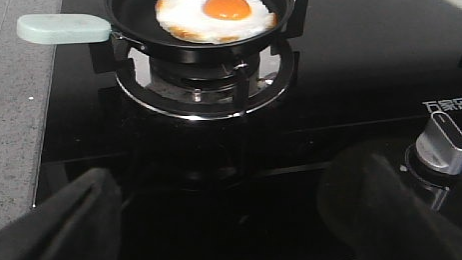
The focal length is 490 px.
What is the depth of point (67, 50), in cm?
50.9
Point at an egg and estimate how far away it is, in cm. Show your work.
Location: (200, 15)
Edges: (156, 15), (274, 15)
Apparent size = 274 − 156 = 118 px
Physical size ≈ 10.6 cm
Distance from the camera = focal length × physical size ÷ apparent size = 490 × 10.6 ÷ 118 = 44.0 cm
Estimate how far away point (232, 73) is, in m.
0.449
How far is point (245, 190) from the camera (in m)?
0.378
